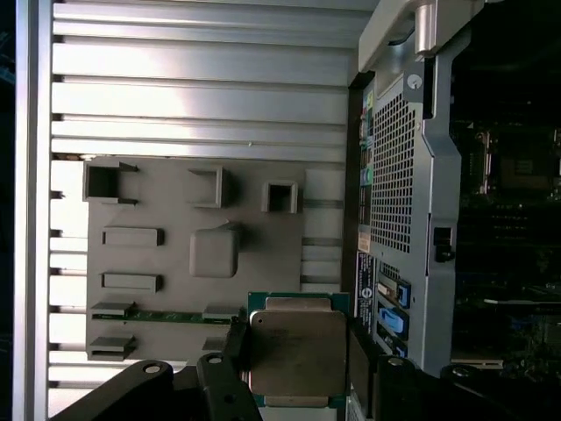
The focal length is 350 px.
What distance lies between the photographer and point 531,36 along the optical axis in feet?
0.917

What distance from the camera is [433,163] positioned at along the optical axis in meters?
0.193

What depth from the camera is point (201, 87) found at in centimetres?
35.7

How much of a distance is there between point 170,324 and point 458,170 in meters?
0.302

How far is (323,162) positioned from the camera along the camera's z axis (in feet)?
1.186

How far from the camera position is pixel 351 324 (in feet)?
0.487

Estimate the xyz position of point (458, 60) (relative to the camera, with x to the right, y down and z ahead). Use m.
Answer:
(0.170, -0.148, 0.325)

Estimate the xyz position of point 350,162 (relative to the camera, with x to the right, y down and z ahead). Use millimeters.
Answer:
(71, -54, 343)

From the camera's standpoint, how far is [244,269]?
358 millimetres

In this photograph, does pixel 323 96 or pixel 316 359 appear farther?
pixel 323 96

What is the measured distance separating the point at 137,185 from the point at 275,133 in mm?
151

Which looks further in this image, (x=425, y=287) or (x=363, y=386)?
(x=425, y=287)

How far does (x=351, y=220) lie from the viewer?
1.136 ft

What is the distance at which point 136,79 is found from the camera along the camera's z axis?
0.356 meters

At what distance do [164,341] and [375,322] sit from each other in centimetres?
21.7

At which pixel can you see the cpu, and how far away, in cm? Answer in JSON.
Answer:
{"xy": [297, 350], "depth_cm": 15.0}

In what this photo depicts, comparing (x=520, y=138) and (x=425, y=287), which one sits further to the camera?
(x=520, y=138)

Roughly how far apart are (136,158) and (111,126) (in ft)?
0.141
